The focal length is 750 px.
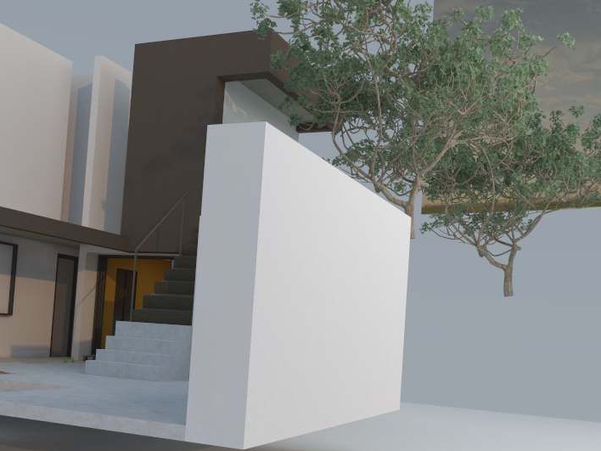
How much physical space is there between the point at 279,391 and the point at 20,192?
9463 mm

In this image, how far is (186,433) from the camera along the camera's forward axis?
537 centimetres

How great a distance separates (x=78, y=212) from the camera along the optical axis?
15.2 metres

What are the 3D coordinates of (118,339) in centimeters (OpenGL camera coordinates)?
(-249, -155, -1010)

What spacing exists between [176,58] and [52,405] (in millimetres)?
8650

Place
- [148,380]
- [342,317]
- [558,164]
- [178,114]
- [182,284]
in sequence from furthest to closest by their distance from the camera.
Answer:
[558,164]
[178,114]
[182,284]
[148,380]
[342,317]

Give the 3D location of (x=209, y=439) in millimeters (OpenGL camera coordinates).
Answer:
(-661, -1546, -5294)

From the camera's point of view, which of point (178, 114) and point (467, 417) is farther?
point (467, 417)

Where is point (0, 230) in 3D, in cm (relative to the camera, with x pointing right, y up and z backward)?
(-510, -8, -1264)

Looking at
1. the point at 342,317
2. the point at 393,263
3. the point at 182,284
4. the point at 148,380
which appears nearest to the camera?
the point at 342,317

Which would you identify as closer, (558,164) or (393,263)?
(393,263)

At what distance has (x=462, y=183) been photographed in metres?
16.6

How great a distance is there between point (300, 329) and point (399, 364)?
317 cm

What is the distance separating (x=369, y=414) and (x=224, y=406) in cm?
300

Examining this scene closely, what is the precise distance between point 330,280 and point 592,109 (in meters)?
17.2

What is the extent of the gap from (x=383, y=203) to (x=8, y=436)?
5.24 m

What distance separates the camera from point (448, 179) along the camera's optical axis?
16953 mm

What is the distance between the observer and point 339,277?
6.97 meters

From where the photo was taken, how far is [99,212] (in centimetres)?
1440

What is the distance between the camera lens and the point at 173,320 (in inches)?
411

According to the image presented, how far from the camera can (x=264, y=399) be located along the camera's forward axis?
216 inches

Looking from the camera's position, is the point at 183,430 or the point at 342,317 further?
the point at 342,317

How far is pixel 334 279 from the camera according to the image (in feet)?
22.5
